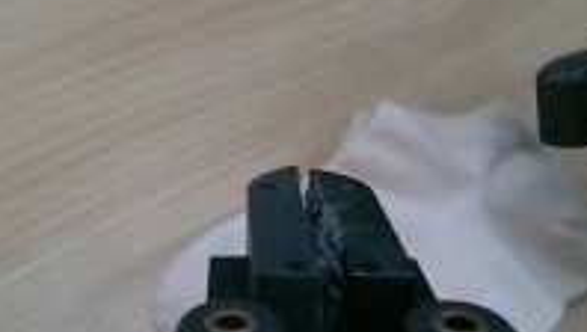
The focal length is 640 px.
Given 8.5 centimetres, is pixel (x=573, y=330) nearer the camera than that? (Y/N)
N

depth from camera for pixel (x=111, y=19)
23.6 centimetres from the camera.

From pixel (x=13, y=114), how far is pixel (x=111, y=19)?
I get 6.6 centimetres.

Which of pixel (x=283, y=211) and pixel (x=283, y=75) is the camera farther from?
Pixel (x=283, y=75), by depth.

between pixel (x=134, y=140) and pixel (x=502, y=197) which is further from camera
I'd go with pixel (x=502, y=197).

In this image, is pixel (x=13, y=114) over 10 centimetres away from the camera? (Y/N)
Y

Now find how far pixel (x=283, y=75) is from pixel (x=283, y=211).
About 16.6 centimetres, straight-line.

